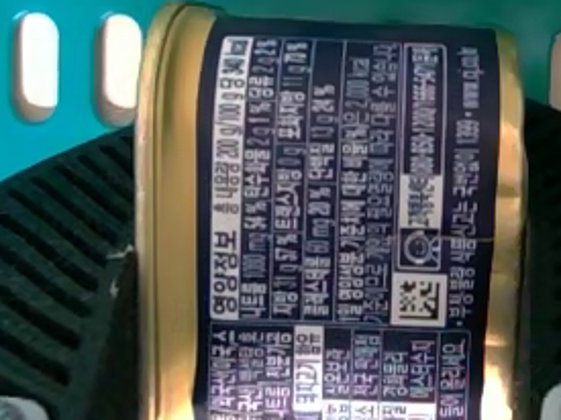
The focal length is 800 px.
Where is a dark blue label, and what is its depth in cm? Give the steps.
Pixel: (347, 155)
Edges: (201, 321), (484, 324)
Size in pixels = √((484 - 201)² + (324 - 321)²) = 283 px
Physical size ≈ 3.7 cm
Distance from the camera = focal length × physical size / size in pixels = 800 × 3.7 / 283 = 10.5 cm
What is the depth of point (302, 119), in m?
0.103
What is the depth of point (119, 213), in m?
0.107
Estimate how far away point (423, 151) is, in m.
0.104
